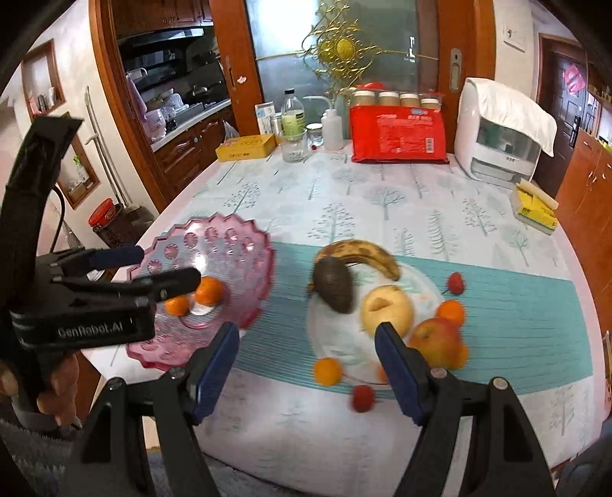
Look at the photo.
Q: Say which is nearer to the lens: the spot at (324,459) or the spot at (224,242).
A: In the comparison between the spot at (324,459) and the spot at (224,242), the closer to the camera is the spot at (324,459).
Q: Say which is nearer to the lens: the spot at (269,278) or the spot at (461,255).
A: In the comparison between the spot at (269,278) and the spot at (461,255), the closer to the camera is the spot at (269,278).
Q: Say which is nearer to the lens: the spot at (202,128) or the spot at (194,276).
A: In the comparison between the spot at (202,128) and the spot at (194,276), the closer to the camera is the spot at (194,276).
Q: The spot at (224,242) from the spot at (269,278), distance?
A: The straight-line distance between the spot at (224,242) and the spot at (269,278) is 14.9 cm.
Q: The spot at (194,276) to the spot at (110,297), how far?
A: Straight-line distance, the spot at (194,276) to the spot at (110,297): 7.0 cm.
Q: the depth at the spot at (110,297)?
A: The camera is separated from the spot at (110,297) by 8.1 cm.
Q: Measure the straight-line distance from the spot at (324,459) to the spot at (461,255).
A: From the spot at (324,459) to the spot at (461,255) it is 38.6 cm.
